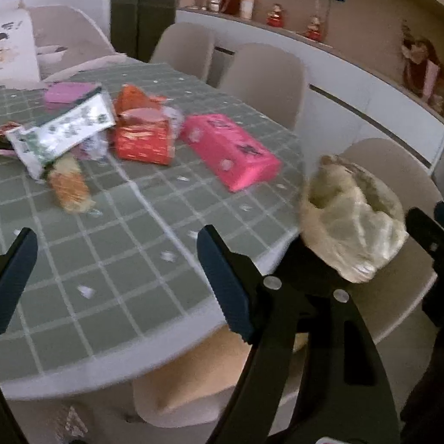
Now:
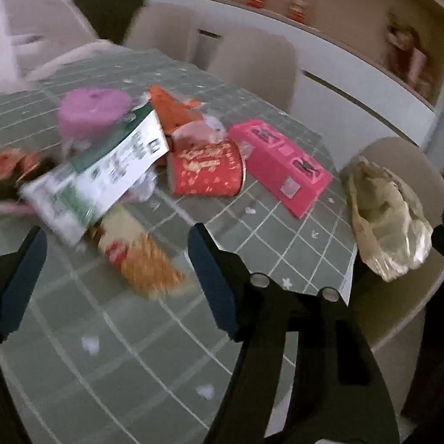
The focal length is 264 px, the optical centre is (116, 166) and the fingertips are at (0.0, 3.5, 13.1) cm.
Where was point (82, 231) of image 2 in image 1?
[40, 167]
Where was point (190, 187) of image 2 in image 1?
[127, 152]
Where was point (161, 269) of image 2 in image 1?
[73, 188]
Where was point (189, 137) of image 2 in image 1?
[137, 118]
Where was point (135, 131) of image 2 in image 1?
[84, 105]
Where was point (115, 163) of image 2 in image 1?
[69, 127]
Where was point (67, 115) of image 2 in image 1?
[47, 97]
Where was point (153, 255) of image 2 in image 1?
[75, 182]
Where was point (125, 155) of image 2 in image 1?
[77, 122]
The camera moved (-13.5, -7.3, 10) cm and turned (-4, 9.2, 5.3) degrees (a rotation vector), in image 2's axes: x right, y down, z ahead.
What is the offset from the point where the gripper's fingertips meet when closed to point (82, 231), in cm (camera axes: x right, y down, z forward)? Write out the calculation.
Same point in image 1: (40, 167)
Lens distortion: small
With the camera's turn undone = (40, 167) rotated by (4, -9.2, -5.3) degrees = (-9, 158)
Disparity in x = -9 - 82 = -91 px
Pixels from centre = -9 - 116 = -125 px
Depth = (focal length * move right - pixels from centre * move ahead) / disparity = (264 * (-13.5) - (-125) * 10) / (-91) = (-3564 - (-1250)) / (-91) = -2314 / (-91) = 25.4 cm
Right of the camera ≈ -3.4 cm
Down from the camera ≈ 6.5 cm
Offset = (right, down, depth) - fingertips = (-3.4, 6.5, 25.4) - (0.0, 3.5, 13.1) = (-3.4, 3.0, 12.3) cm
Between the fingers? no
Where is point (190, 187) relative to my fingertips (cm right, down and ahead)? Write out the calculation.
Same point in image 1: (127, 152)
Lens distortion: small
With the camera's turn undone = (127, 152) rotated by (4, -9.2, -5.3) degrees = (82, 134)
Disparity in x = 82 - 190 = -108 px
Pixels from centre = 82 - 116 = -34 px
Depth = (focal length * move right - pixels from centre * move ahead) / disparity = (264 * (-13.5) - (-34) * 10) / (-108) = (-3564 - (-340)) / (-108) = -3224 / (-108) = 29.9 cm
Right of the camera ≈ 8.6 cm
Down from the camera ≈ 2.5 cm
Offset = (right, down, depth) - fingertips = (8.6, 2.5, 29.9) - (0.0, 3.5, 13.1) = (8.6, -1.0, 16.8) cm
Between the fingers? no
